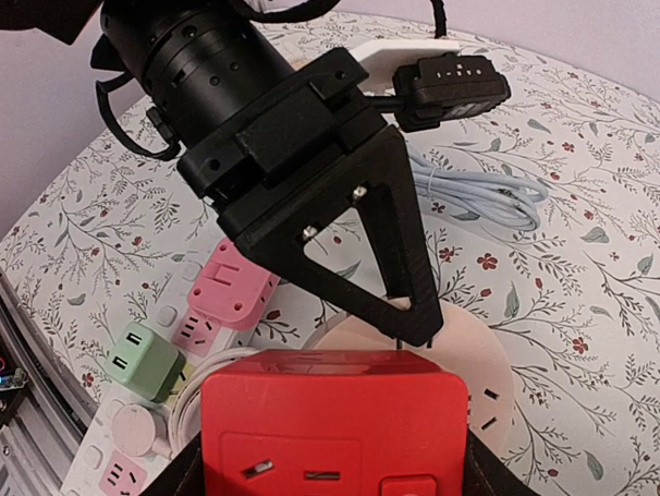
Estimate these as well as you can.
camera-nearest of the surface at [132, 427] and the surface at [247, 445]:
surface at [247, 445]
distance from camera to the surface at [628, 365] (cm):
22.0
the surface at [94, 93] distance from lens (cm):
48.0
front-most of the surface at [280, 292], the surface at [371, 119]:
surface at [371, 119]
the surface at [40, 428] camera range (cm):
24.2
